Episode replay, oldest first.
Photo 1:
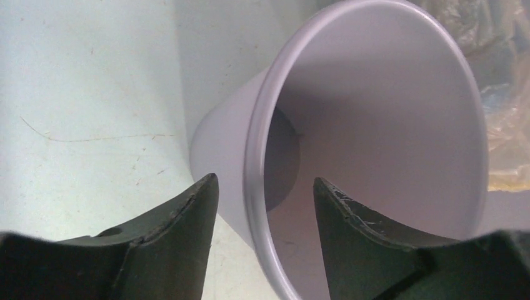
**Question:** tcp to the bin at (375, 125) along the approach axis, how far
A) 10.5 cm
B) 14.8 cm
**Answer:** B)

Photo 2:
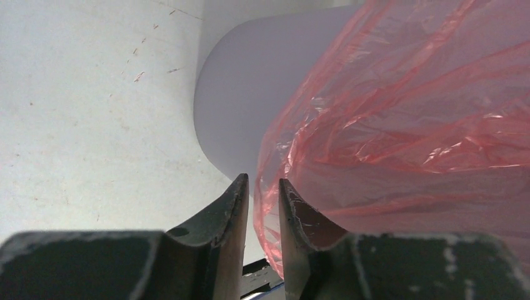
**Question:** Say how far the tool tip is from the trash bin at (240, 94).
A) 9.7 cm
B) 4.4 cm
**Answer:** A)

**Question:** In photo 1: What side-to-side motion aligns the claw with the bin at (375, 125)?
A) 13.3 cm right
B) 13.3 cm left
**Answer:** A)

